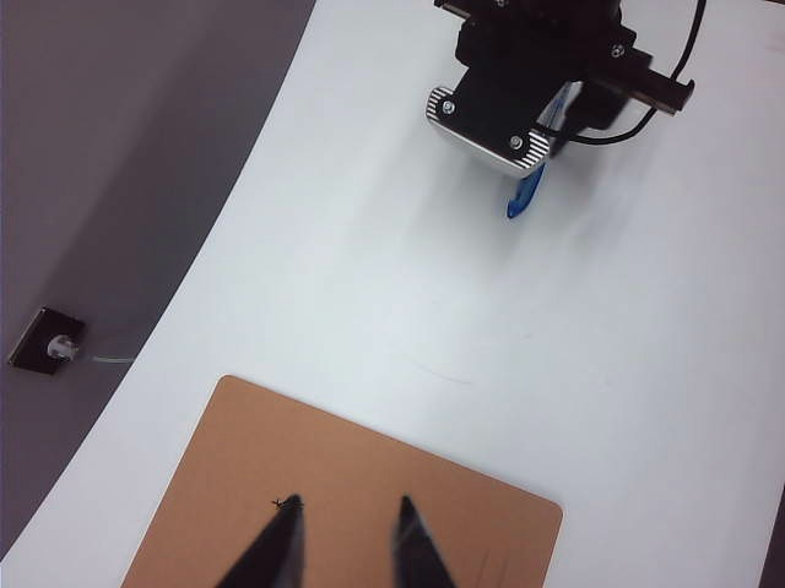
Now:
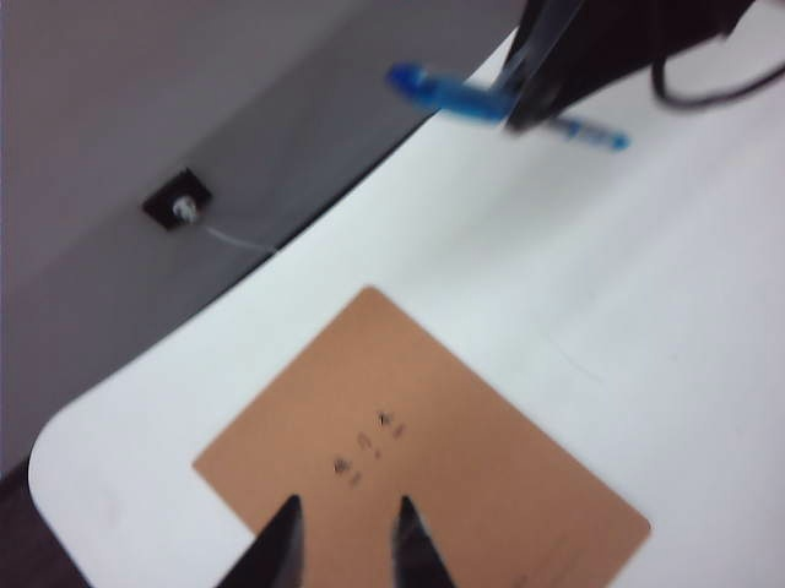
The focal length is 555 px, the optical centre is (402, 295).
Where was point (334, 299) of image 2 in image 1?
[195, 401]
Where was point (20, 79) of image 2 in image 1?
out of view
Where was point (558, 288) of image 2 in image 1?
[407, 311]
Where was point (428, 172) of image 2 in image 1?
[251, 242]
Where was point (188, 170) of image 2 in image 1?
[47, 309]
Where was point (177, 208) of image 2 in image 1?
[51, 350]
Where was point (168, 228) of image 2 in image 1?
[51, 373]
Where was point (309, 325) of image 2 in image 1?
[177, 437]
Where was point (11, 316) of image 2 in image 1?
out of view
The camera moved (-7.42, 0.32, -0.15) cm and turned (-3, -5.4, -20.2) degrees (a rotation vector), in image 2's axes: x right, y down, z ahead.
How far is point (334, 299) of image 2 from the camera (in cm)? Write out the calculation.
Match in image 1: (195, 401)
Lens distortion: small
Without the rotation = (195, 401) rotated by (3, 5.4, 20.2) degrees = (235, 303)
Disparity in x = 235 - 334 = -99 px
Pixels from centre = 235 - 402 = -167 px
Depth = (focal length * move right - pixels from centre * move ahead) / disparity = (555 * (-7.42) - (-167) * (-0.15)) / (-99) = (-4118.1 - 25.05) / (-99) = -4143.15 / (-99) = 41.8 cm
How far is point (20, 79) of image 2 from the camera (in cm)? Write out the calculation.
Match in image 1: out of view, so can't triangulate
Depth ~ 56.1 cm
